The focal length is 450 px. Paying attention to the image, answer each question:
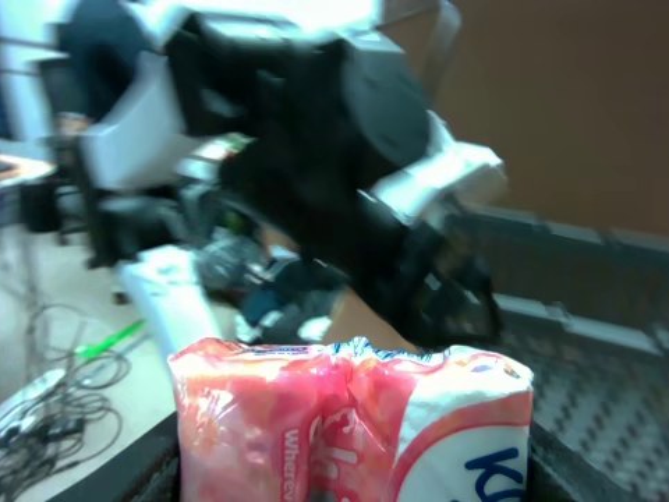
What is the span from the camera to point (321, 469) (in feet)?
0.250

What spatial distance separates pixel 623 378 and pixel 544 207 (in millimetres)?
438

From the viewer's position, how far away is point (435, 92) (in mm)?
832

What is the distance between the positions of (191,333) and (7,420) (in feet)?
6.226

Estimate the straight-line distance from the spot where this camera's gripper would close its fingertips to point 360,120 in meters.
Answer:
0.143

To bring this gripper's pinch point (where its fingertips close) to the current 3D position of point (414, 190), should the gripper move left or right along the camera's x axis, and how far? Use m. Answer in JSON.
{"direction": "right", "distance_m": 0.049}

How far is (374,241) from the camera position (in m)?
0.275

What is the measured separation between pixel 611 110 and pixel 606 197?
0.151m

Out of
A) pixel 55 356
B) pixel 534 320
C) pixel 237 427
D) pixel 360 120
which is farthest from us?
pixel 55 356

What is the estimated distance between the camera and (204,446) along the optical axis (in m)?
0.072

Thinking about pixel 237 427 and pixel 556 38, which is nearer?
pixel 237 427

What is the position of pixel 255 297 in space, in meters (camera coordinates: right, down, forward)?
(-0.368, 0.220, 2.154)

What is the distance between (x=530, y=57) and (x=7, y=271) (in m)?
2.443

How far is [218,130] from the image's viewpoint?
0.248 metres

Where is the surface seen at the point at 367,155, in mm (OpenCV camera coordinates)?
(16, -45, 212)

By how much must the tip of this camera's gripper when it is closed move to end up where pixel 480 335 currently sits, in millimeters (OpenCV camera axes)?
(91, 20, 195)

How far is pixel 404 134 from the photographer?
8.60 inches

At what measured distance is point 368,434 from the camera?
0.241 feet

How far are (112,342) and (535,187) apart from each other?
212.1 centimetres

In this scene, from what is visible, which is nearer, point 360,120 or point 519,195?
point 360,120

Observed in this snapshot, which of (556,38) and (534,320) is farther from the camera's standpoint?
(556,38)

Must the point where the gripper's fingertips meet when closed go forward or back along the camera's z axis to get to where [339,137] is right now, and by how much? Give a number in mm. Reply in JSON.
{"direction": "forward", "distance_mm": 118}

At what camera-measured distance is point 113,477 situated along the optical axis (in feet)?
0.202

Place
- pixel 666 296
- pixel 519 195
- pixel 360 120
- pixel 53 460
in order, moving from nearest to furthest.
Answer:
pixel 360 120
pixel 666 296
pixel 519 195
pixel 53 460

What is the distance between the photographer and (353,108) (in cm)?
20.2

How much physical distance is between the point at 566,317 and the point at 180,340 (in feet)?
1.240

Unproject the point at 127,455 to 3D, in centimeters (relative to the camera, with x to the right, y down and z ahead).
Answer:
(-3.1, 3.0, 6.8)
